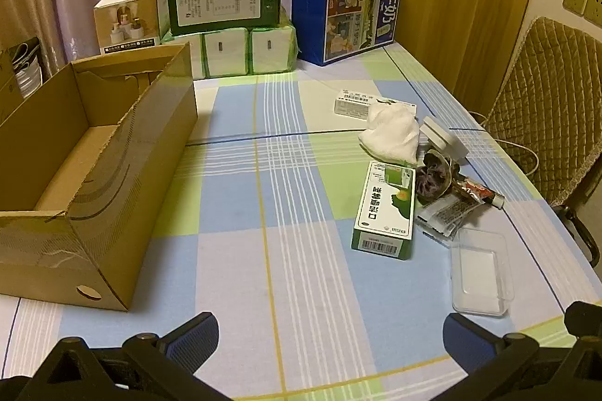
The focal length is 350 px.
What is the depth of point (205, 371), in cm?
25.2
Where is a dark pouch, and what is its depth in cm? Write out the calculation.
Pixel: (432, 176)
Endpoints: (434, 148), (434, 201)
Apparent size = 201 - 148 = 53 px
Physical size: about 6.2 cm
Distance from the camera = focal length * physical size / apparent size = 350 * 6.2 / 53 = 40.9 cm
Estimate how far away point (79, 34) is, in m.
1.117
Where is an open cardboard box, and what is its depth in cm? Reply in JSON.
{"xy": [87, 179], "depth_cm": 20.4}
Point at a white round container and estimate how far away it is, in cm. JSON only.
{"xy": [442, 135], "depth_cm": 43.1}
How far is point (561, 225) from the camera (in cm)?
40.4
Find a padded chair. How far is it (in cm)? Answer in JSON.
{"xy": [566, 110], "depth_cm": 72.9}
